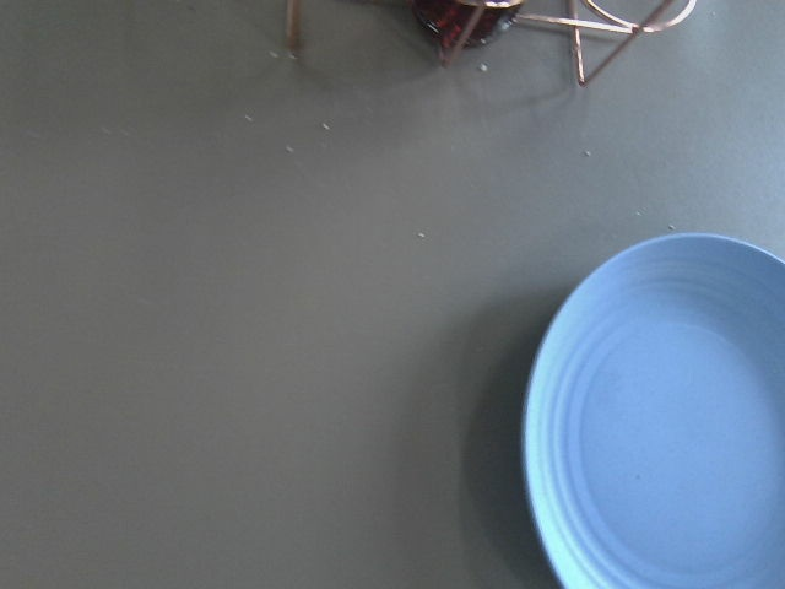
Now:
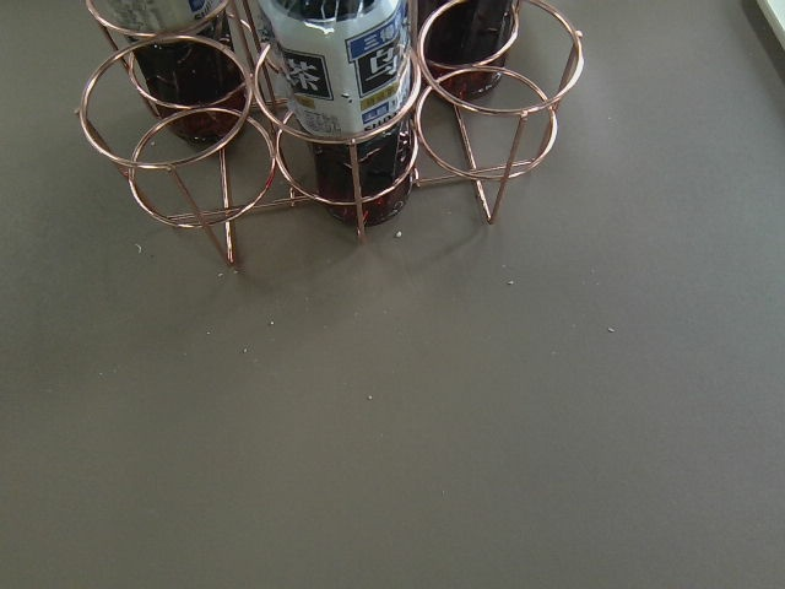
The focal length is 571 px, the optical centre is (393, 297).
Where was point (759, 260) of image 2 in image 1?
out of view
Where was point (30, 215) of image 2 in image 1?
out of view
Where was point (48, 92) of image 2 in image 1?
out of view
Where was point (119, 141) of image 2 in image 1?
out of view
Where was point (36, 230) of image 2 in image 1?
out of view
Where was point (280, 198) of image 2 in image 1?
out of view
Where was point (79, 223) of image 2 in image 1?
out of view
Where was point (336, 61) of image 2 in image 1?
out of view
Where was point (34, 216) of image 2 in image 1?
out of view
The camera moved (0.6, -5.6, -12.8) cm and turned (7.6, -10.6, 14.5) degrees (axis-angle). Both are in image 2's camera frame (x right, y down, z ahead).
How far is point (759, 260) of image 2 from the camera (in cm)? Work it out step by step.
Match in image 1: out of view, so can't triangulate
Depth by eye ≈ 37.8 cm
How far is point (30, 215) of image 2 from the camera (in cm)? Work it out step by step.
Match in image 1: out of view, so can't triangulate
Depth by eye ≈ 39.3 cm
